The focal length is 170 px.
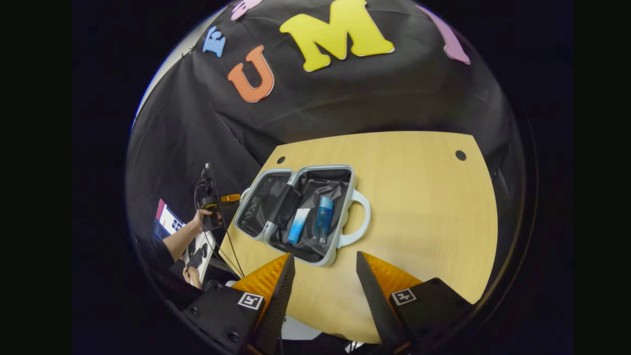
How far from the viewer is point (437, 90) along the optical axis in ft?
1.25

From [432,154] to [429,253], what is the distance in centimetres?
37.3

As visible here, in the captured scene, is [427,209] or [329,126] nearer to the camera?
[427,209]

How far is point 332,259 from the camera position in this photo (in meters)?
0.35

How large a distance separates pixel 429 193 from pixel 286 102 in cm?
74.4

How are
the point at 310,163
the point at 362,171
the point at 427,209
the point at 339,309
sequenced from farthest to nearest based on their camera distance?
1. the point at 310,163
2. the point at 362,171
3. the point at 427,209
4. the point at 339,309

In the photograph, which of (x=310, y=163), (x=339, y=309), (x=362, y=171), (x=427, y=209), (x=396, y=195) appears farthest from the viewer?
(x=310, y=163)

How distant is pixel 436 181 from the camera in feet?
1.31

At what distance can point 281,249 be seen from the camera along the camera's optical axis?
398mm

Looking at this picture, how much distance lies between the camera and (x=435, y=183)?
397 mm

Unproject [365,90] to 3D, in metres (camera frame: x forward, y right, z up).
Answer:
(0.524, 0.181, 0.372)

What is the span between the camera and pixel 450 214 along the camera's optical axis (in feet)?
1.05

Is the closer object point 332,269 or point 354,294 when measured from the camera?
point 354,294

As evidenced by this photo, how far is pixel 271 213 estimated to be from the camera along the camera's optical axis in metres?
0.49

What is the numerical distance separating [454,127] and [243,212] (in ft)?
3.17

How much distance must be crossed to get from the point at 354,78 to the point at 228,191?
0.98 metres

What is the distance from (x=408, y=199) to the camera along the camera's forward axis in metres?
0.41

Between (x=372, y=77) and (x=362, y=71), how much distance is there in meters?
0.04

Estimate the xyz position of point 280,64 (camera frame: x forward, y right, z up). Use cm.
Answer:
(54.0, -15.8, 54.8)

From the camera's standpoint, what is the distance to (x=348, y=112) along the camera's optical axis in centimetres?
64.5

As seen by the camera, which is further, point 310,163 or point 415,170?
point 310,163

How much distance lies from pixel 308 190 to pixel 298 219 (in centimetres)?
12.9

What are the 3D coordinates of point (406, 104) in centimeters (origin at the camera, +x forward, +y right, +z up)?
(50.2, 33.9, 31.7)
